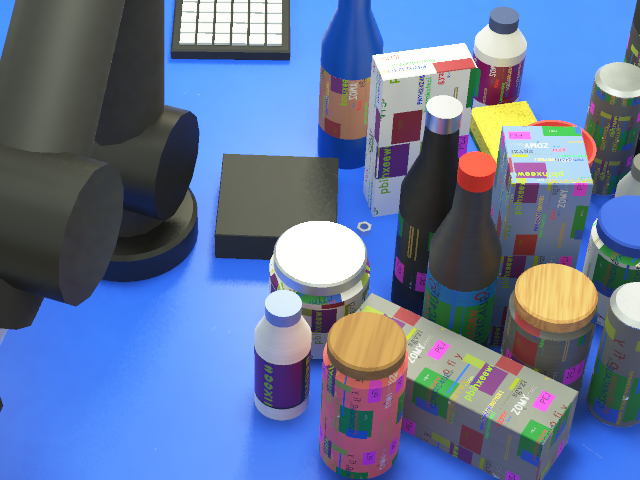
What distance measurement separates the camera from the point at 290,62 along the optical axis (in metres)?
1.659

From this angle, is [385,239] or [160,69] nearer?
[160,69]

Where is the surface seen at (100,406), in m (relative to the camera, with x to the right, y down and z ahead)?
(-0.190, 0.144, 1.311)

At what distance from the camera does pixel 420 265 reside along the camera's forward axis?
1342mm

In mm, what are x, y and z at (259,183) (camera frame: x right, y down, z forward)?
(-59, -55, 1472)

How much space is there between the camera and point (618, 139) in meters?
1.463

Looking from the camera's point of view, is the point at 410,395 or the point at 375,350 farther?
the point at 410,395

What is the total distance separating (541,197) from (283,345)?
24.4cm

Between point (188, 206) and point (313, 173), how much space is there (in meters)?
0.130

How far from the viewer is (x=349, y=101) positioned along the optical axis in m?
1.475

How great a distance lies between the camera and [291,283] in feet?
4.258

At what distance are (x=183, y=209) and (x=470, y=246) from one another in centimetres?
32.5

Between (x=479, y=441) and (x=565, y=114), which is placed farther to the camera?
(x=565, y=114)

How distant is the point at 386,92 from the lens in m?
1.379

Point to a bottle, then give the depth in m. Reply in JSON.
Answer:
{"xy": [465, 255], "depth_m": 1.240}

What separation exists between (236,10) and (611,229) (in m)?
0.563

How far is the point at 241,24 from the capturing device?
1677 mm

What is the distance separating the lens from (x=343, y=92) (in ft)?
4.818
